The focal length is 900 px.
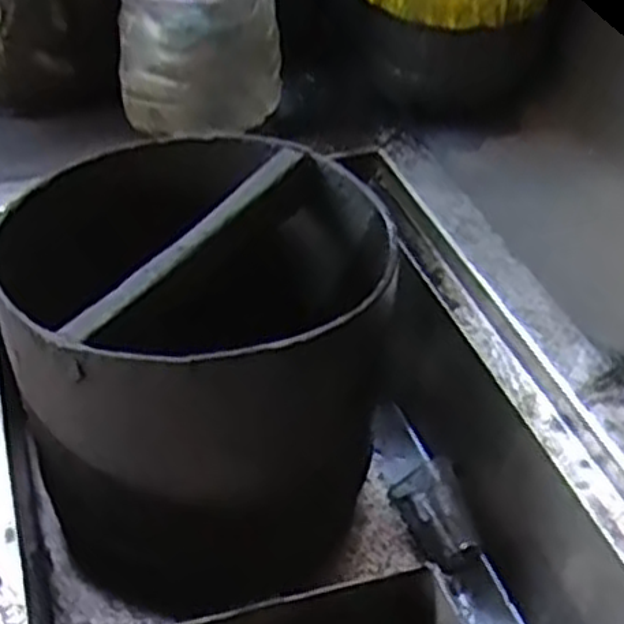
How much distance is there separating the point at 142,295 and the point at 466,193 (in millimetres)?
381

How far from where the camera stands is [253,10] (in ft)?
2.802

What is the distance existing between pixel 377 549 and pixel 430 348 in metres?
0.190

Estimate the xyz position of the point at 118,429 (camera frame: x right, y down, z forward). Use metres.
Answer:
(-0.137, 0.083, 0.628)

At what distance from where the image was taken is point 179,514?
2.280 feet

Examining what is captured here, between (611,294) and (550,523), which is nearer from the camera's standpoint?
(550,523)

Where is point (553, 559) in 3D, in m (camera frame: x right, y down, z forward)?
(0.185, 0.190, 0.687)

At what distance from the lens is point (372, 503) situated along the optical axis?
0.850m

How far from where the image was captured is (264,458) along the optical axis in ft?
2.203

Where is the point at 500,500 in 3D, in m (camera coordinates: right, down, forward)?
(0.159, 0.159, 0.756)

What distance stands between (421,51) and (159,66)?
0.264 meters

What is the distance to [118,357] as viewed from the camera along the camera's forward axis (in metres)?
0.560

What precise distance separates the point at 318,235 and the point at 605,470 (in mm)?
307

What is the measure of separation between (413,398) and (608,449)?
0.252 meters

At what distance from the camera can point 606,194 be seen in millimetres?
866

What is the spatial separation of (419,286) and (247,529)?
0.272 metres

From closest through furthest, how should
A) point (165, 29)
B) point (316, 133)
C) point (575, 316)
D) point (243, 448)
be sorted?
point (243, 448) → point (575, 316) → point (165, 29) → point (316, 133)

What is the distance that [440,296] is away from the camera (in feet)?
2.685

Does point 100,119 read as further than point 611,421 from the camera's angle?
Yes

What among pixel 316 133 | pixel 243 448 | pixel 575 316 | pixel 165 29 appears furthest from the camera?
pixel 316 133

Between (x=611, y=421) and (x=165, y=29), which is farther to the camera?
(x=165, y=29)

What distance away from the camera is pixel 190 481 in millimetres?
666

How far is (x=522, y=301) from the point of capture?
75.9 cm
